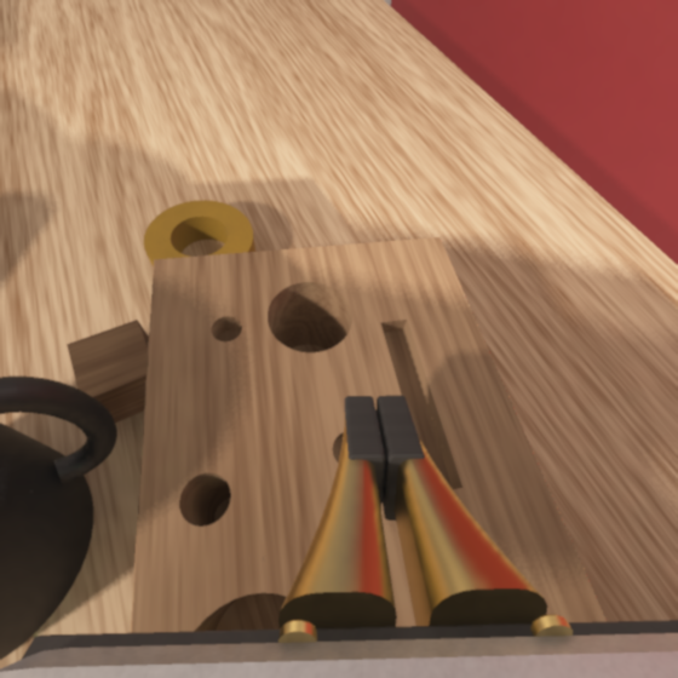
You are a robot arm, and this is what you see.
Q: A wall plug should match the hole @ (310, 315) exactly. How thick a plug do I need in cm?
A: 3
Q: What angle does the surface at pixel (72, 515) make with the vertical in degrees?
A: 1
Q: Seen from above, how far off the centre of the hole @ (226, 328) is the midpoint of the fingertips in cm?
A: 7
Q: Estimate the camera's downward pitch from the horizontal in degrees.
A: 59
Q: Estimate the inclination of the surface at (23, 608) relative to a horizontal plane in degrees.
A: 89
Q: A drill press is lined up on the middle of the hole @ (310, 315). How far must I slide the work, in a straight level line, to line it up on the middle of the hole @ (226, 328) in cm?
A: 3
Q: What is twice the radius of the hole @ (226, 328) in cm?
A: 1
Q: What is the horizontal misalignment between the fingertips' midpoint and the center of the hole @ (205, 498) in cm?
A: 5
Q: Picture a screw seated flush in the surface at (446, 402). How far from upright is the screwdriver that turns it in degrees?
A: 0
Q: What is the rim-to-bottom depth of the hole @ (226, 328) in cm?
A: 1
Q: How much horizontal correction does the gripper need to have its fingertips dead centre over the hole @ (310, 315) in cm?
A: 6
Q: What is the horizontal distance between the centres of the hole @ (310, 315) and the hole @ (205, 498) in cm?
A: 8
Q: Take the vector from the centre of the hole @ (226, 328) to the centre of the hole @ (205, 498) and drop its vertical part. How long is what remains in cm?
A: 6
